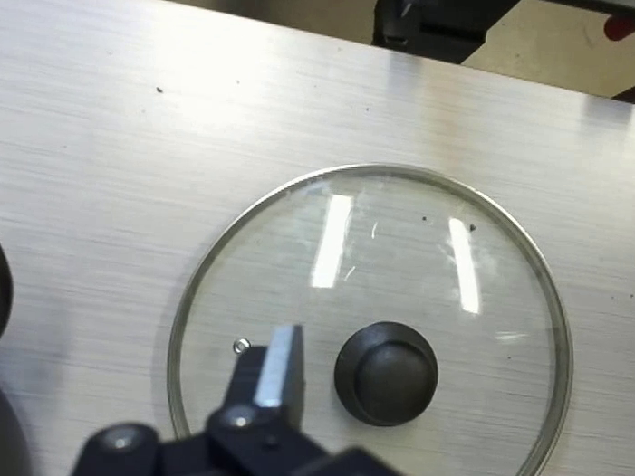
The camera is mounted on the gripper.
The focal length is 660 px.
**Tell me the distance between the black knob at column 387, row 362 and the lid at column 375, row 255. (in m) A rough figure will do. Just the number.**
0.08

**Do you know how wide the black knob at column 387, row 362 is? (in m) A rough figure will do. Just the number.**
0.06

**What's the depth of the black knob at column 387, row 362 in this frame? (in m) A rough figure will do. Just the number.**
0.37

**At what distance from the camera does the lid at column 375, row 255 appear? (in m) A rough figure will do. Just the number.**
0.41

